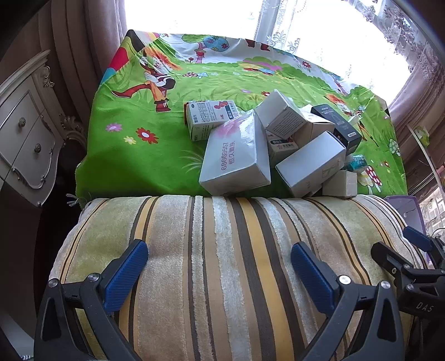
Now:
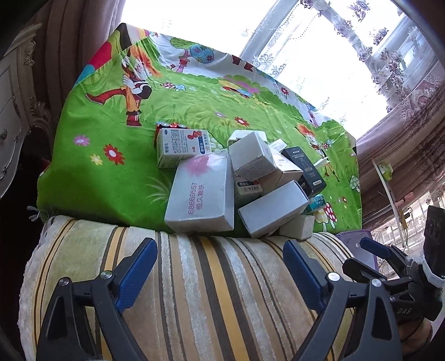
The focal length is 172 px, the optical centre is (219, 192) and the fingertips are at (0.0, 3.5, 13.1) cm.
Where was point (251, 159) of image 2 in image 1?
[278, 113]
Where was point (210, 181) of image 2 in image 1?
[240, 137]
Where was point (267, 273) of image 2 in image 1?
[310, 228]
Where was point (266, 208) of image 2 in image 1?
[303, 160]
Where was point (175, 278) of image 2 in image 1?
[206, 233]
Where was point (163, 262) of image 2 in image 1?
[195, 218]
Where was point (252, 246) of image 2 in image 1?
[293, 203]
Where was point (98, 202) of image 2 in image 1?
[134, 177]
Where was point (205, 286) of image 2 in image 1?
[239, 240]
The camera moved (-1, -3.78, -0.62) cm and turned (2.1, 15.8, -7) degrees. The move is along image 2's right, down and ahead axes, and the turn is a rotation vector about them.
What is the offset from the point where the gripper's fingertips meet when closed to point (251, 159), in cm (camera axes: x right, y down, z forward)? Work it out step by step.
In image 1: (278, 113)
Lens distortion: too large to triangulate
Depth by eye: about 18.6 cm
Right of the camera = (x - centre x) * depth / focal length = (251 - 219) * 18.6 / 172 = 3.5 cm
Down from the camera = (y - centre y) * depth / focal length = (159 - 192) * 18.6 / 172 = -3.6 cm
Offset = (right, down, depth) - fingertips = (3.5, -3.6, 18.6) - (0.0, 3.5, 13.1) = (3.5, -7.1, 5.5) cm
Between the fingers? no
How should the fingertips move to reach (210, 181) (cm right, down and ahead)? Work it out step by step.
In image 1: (240, 137)
Lens distortion: small
Corrected for the turn = (240, 137) rotated by (-2.1, -15.8, 7) degrees = (199, 144)
Parallax in y = 144 - 181 = -37 px
Pixels from centre = 144 - 192 = -48 px
Depth = (focal length * move down - pixels from centre * move ahead) / parallax = (172 * (-3.78) - (-48) * (-0.62)) / (-37) = (-650.16 - 29.76) / (-37) = -679.92 / (-37) = 18.4 cm
Right of the camera = (x - centre x) * depth / focal length = (210 - 219) * 18.4 / 172 = -1.0 cm
Down from the camera = (y - centre y) * depth / focal length = (181 - 192) * 18.4 / 172 = -1.2 cm
Offset = (right, down, depth) - fingertips = (-1.0, -1.2, 18.4) - (0.0, 3.5, 13.1) = (-1.0, -4.7, 5.3) cm
Between the fingers? no
